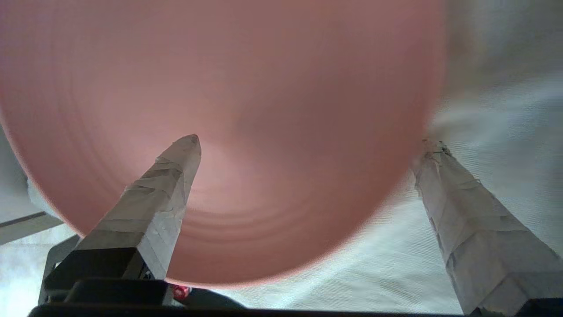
Question: How much is the distance from the point at (528, 51) to the point at (120, 178)? Report lengths in inches.
Answer: 7.5 inches.

Question: How far away from the viewer does the point at (303, 191) sit? Report lengths in inches.
Answer: 5.3 inches.

Question: Does the gap between the lens and the point at (528, 51) exceed 2 inches? Reply YES or NO.
Answer: YES.

